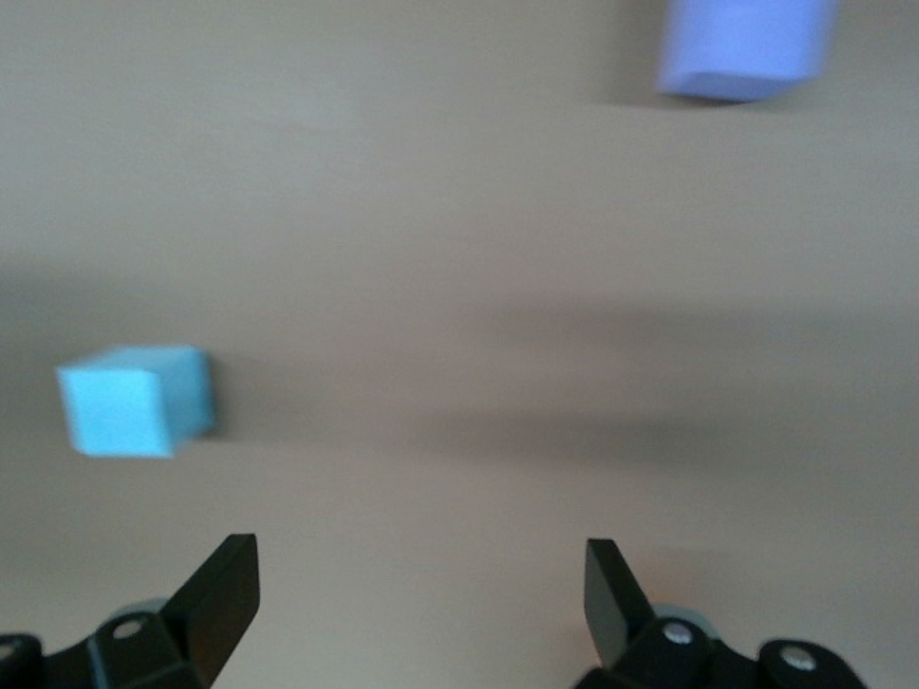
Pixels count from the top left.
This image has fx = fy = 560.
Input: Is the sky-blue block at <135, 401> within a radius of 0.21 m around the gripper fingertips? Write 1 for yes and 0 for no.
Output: 0
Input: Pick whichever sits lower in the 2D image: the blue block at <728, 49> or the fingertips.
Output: the fingertips
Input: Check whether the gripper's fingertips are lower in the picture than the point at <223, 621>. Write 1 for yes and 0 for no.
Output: 0
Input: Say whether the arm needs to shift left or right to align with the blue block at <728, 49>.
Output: right
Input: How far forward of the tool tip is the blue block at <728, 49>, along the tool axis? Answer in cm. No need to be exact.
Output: 15
